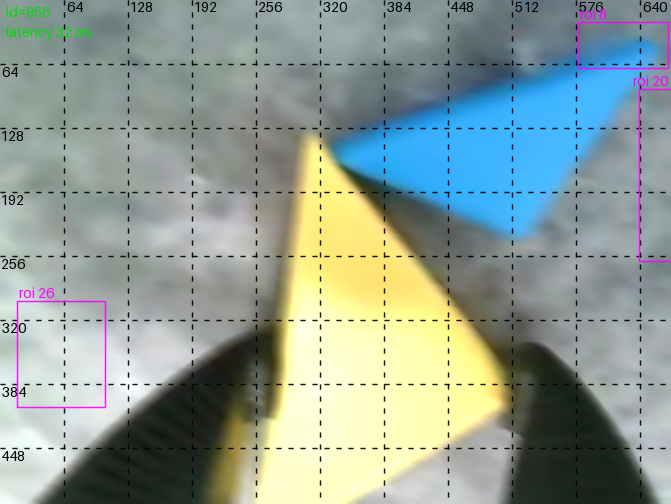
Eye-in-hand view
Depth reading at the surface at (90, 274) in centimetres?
10.6 cm
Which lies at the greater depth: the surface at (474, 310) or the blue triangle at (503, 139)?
the surface at (474, 310)
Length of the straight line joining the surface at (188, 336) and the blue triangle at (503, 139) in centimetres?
6.8 cm
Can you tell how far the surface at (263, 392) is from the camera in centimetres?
10.9 cm
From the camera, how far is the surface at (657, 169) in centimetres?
10.2 cm
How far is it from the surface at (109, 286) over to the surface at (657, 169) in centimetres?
9.8 cm
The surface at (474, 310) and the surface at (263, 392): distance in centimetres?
4.3 cm
